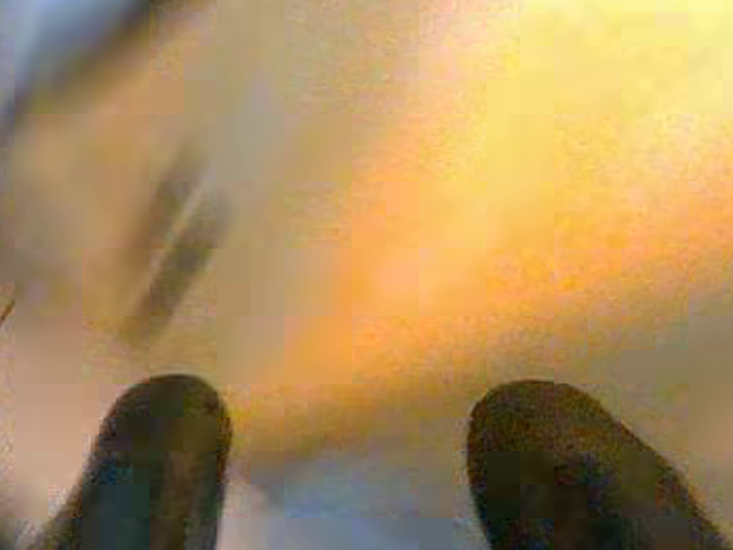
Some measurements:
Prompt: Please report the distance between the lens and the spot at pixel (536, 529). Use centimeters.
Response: 8.0 cm.

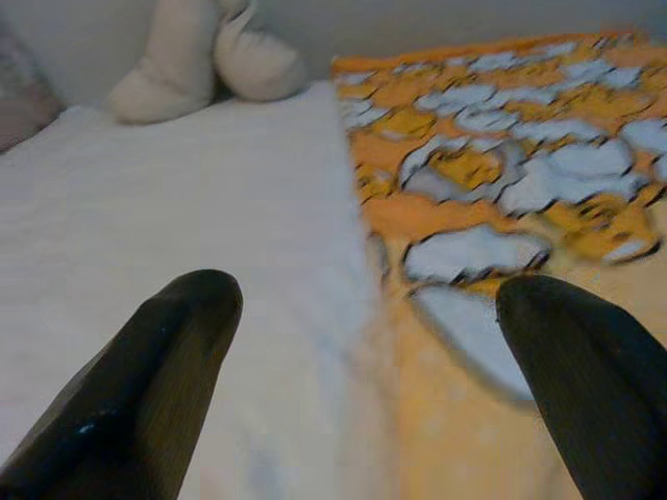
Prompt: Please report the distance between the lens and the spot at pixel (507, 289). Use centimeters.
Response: 10.2 cm.

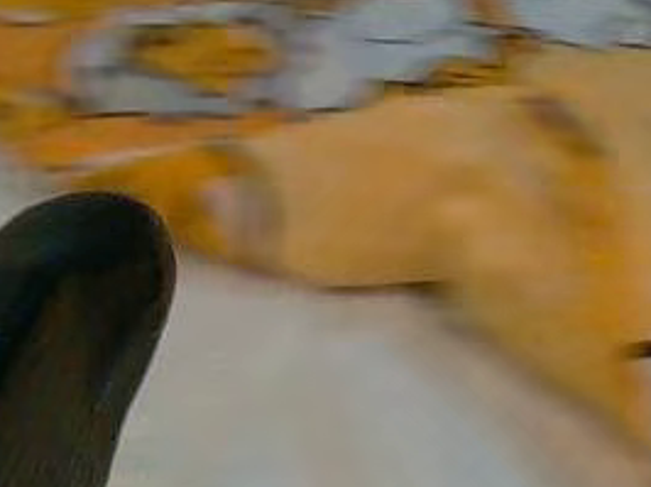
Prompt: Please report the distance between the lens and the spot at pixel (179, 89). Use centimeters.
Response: 61.5 cm.

